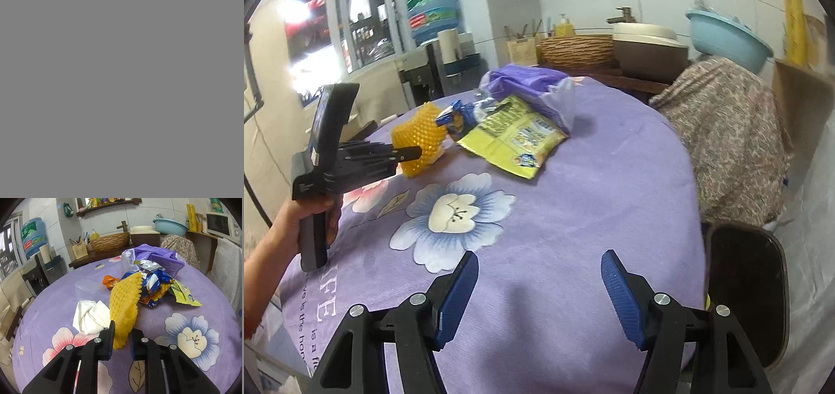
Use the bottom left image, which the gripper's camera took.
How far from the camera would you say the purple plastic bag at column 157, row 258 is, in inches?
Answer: 7.1
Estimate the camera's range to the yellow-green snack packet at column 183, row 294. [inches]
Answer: 5.8
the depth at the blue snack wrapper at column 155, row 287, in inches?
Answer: 4.8
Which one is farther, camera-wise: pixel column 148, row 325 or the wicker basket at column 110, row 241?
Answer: wicker basket at column 110, row 241
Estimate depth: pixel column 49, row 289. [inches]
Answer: 12.6
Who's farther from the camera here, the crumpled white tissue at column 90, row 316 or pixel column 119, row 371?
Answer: crumpled white tissue at column 90, row 316
